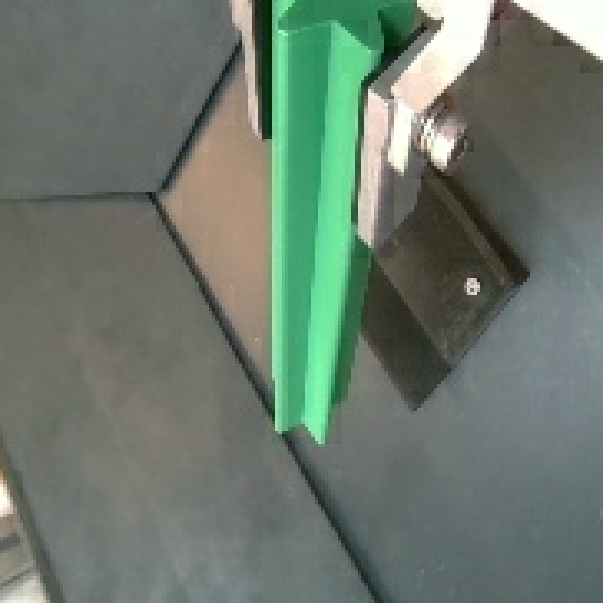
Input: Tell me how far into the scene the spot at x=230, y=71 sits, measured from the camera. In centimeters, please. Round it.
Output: Seen from the camera, the spot at x=230, y=71 lies at a depth of 49 centimeters.
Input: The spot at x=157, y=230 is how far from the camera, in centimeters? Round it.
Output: In camera coordinates, the spot at x=157, y=230 has a depth of 53 centimeters.
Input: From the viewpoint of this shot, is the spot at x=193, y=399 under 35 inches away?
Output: Yes.
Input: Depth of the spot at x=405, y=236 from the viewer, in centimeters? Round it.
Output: The z-distance from the camera to the spot at x=405, y=236 is 40 centimeters.
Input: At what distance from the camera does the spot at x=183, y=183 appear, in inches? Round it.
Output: In this image, the depth of the spot at x=183, y=183 is roughly 21 inches.
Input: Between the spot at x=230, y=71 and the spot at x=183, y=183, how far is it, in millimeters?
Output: The segment joining the spot at x=183, y=183 and the spot at x=230, y=71 has a length of 99 millimeters.
